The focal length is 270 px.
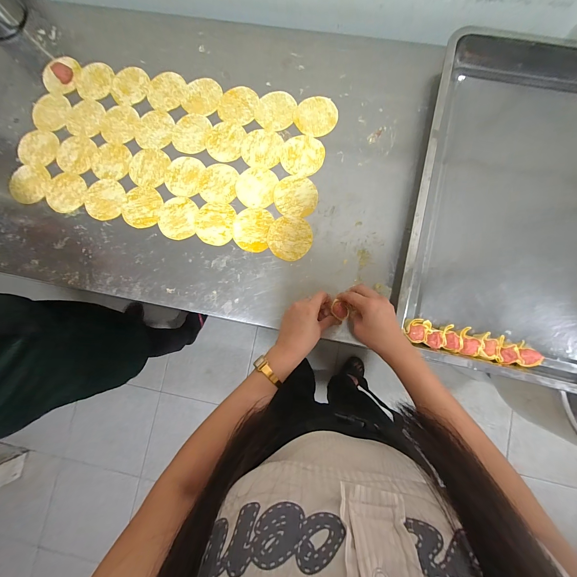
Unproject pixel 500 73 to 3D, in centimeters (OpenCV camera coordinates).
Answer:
(40.3, -40.9, 50.8)

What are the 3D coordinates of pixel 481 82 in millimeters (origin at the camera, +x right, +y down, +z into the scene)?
(372, -397, 515)

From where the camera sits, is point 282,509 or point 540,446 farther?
point 540,446

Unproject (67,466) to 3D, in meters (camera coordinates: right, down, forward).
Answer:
(-1.086, 0.875, 1.310)

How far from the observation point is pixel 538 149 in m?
0.50

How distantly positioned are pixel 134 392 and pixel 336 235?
4.624ft

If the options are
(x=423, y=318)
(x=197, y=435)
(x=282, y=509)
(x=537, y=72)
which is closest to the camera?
(x=282, y=509)

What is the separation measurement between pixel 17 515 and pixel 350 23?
225.5 centimetres

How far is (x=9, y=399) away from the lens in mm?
483

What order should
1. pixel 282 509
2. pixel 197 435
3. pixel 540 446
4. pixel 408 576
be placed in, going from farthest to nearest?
pixel 540 446, pixel 197 435, pixel 282 509, pixel 408 576

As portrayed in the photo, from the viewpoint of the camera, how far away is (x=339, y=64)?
0.53 m

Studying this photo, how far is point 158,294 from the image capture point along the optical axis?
0.51 m

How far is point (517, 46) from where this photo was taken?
1.593 feet

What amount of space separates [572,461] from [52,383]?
1814 millimetres

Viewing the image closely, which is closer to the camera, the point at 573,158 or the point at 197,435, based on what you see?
the point at 197,435

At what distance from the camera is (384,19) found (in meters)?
0.53

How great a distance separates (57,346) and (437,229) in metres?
0.80

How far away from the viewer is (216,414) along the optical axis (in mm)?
352

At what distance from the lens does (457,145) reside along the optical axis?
50.1 cm

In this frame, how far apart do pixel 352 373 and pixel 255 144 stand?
969 mm

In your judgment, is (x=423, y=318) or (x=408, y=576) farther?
(x=423, y=318)

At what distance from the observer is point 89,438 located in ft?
4.35

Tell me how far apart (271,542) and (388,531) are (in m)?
0.07
